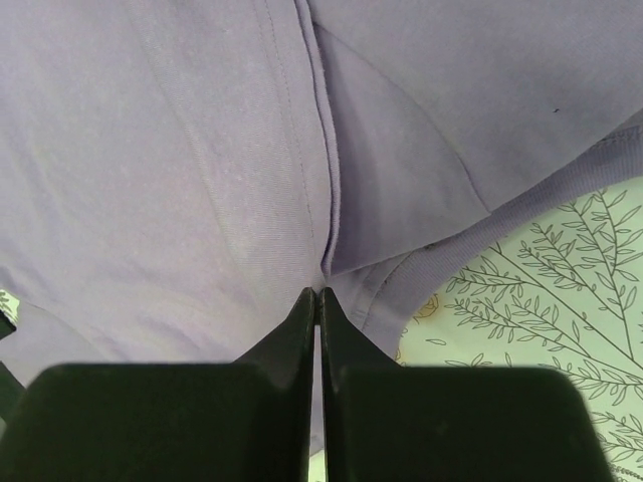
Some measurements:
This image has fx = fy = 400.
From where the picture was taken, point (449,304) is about 172 mm away.
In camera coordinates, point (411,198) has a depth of 154 mm.
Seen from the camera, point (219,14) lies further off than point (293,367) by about 90 mm.
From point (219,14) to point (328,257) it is 114 mm.
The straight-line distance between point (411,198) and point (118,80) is 167 mm.
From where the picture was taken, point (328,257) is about 161 mm away.
